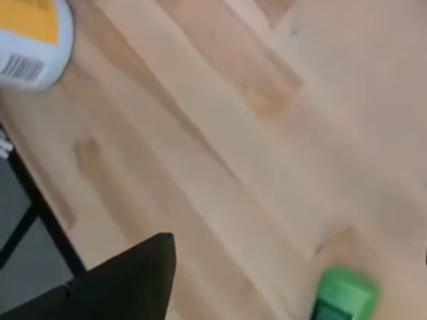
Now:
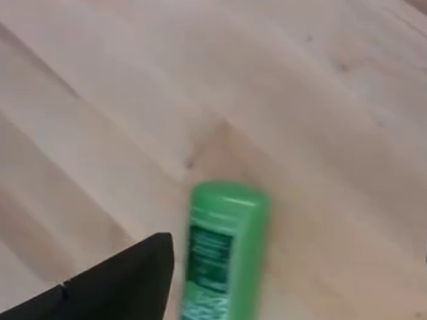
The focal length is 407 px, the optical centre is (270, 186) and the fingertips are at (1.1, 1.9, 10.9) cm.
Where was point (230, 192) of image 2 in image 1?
[350, 280]
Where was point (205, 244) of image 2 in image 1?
[329, 317]
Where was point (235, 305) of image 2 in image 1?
out of view
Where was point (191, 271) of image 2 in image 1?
out of view
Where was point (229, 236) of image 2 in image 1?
[348, 314]
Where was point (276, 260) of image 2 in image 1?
out of view
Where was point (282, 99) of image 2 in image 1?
[398, 219]
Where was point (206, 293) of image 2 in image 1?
out of view
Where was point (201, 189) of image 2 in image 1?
[329, 273]
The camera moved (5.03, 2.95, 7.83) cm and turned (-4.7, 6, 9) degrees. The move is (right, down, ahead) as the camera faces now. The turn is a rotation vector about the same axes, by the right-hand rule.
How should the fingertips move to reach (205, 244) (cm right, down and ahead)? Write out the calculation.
Same point in image 1: (329, 317)
Lens distortion: small
Corrected for the turn = (329, 317) rotated by (4.7, -6, -9) degrees = (302, 273)
Shift in x = 302 - 205 = 97 px
Pixels from centre = 302 - 270 = 32 px
Depth = (focal length * move right - pixels from centre * move ahead) / shift = (407 * 5.03 - 32 * 7.83) / 97 = (2047.21 - 250.56) / 97 = 1796.65 / 97 = 18.5 cm
Right of the camera = (x - centre x) * depth / focal length = (205 - 270) * 18.5 / 407 = -3.0 cm
Down from the camera = (y - centre y) * depth / focal length = (244 - 186) * 18.5 / 407 = 2.6 cm
Offset = (right, down, depth) - fingertips = (-3.0, 2.6, 18.5) - (1.1, 1.9, 10.9) = (-4.1, 0.7, 7.6) cm
Between the fingers? no
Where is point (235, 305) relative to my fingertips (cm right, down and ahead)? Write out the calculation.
Same point in image 1: out of view, so can't triangulate
Estimated depth: about 18.8 cm
Right of the camera = (x - centre x) * depth / focal length = (235 - 270) * 18.8 / 407 = -1.6 cm
Down from the camera = (y - centre y) * depth / focal length = (305 - 186) * 18.8 / 407 = 5.5 cm
Offset = (right, down, depth) - fingertips = (-1.6, 5.5, 18.8) - (1.1, 1.9, 10.9) = (-2.7, 3.6, 7.9) cm
Between the fingers? no
